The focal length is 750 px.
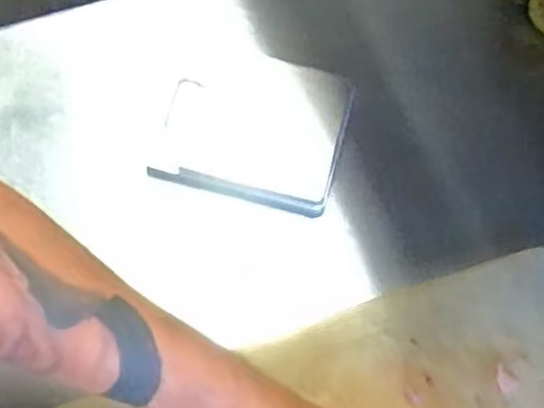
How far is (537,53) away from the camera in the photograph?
1.933ft

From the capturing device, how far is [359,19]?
59.8 centimetres

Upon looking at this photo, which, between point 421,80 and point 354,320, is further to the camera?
point 421,80

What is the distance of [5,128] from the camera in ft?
1.732

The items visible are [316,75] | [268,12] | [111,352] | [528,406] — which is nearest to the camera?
[111,352]

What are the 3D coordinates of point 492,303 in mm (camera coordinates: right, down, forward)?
(137, 62, 471)

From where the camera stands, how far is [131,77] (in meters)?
0.539

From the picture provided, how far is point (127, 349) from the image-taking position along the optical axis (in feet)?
1.158

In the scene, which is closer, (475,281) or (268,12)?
(475,281)

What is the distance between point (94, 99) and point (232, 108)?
99mm

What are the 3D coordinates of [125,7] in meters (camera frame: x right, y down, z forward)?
(-0.110, -0.147, 0.564)

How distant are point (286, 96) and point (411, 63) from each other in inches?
5.15

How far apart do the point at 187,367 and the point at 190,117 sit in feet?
0.728

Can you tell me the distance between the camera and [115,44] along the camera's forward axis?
1.789ft

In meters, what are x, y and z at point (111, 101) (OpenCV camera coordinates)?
(-0.114, -0.073, 0.535)

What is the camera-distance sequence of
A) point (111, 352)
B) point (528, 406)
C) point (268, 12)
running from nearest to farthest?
point (111, 352), point (528, 406), point (268, 12)

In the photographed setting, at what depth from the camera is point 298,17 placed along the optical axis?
23.28 inches

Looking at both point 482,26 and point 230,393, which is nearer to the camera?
point 230,393

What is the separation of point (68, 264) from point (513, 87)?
0.393m

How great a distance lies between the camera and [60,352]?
343 millimetres

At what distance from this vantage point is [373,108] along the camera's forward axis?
1.979 ft

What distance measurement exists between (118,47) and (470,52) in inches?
10.74

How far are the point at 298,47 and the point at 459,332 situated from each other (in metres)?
0.253
